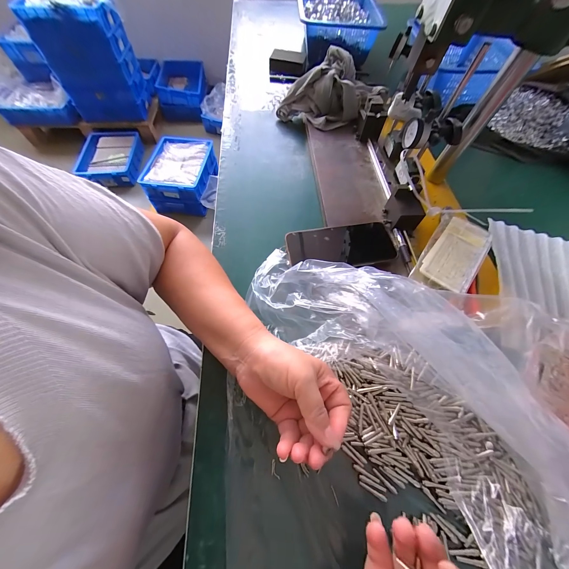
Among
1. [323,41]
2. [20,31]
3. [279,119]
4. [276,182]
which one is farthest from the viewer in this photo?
[20,31]

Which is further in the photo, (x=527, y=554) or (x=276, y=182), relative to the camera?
(x=276, y=182)

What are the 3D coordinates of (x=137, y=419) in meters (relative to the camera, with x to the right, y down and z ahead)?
(-0.126, 0.116, 0.205)

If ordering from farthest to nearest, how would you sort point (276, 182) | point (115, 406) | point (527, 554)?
1. point (276, 182)
2. point (527, 554)
3. point (115, 406)

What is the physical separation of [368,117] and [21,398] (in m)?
0.61

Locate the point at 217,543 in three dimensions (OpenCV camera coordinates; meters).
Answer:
(-0.063, 0.242, 0.224)

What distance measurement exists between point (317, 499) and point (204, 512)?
0.369 feet

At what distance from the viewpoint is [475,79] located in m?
0.50

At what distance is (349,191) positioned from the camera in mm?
435

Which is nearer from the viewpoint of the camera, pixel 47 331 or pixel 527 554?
pixel 47 331

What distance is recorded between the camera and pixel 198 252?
31.7 cm

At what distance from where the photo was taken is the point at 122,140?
165.1cm

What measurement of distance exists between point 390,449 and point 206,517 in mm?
199

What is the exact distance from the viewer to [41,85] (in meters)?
1.73

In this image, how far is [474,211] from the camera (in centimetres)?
38.2

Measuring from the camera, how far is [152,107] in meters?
1.81

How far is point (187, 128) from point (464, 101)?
2034 mm

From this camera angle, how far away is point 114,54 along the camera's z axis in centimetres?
149.5

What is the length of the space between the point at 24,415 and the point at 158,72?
9.507 feet

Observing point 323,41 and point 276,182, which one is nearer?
point 276,182

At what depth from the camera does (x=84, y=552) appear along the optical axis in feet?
0.52

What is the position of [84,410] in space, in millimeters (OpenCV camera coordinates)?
(-137, 86, 164)

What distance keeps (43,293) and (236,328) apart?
0.15 metres
